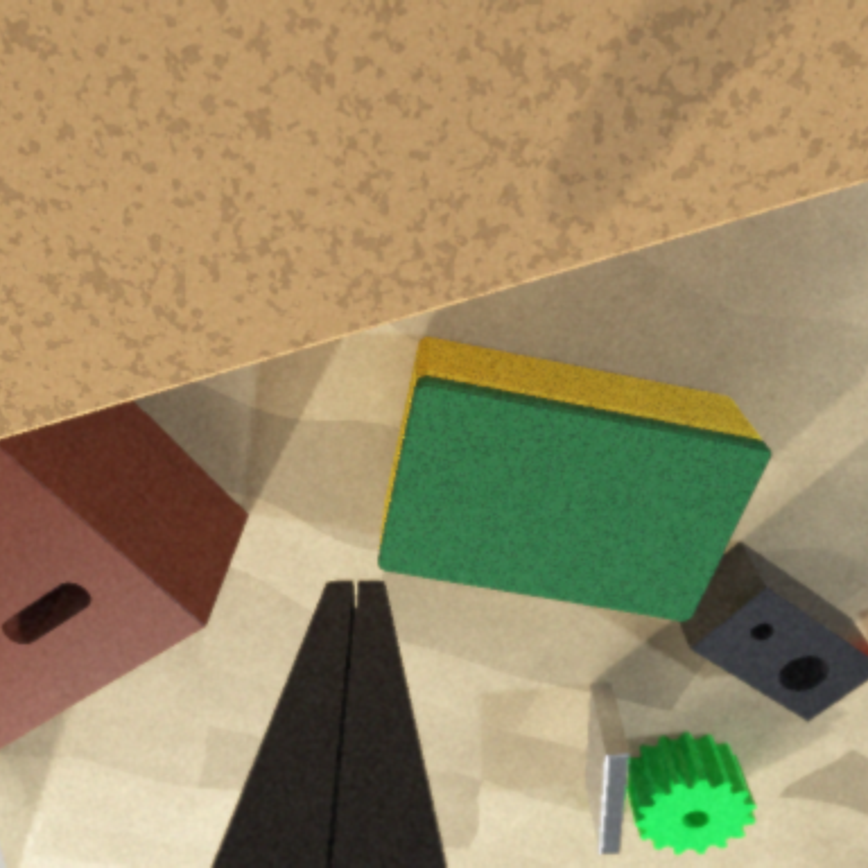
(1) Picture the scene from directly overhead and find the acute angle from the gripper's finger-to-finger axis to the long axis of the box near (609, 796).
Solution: ~86 degrees
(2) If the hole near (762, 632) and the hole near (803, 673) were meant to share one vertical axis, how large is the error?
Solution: ~27 mm
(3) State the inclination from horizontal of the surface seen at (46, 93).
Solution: ~0 degrees
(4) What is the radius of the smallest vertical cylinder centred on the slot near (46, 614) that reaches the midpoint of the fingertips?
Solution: ~116 mm
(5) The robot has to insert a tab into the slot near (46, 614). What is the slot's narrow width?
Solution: ~10 mm
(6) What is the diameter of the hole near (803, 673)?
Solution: ~17 mm
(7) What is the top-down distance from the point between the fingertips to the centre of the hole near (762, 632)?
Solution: ~156 mm
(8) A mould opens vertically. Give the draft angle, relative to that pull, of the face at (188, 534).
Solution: ~0 degrees
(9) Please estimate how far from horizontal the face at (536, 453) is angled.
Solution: ~0 degrees
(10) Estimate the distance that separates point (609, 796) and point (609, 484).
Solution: ~142 mm
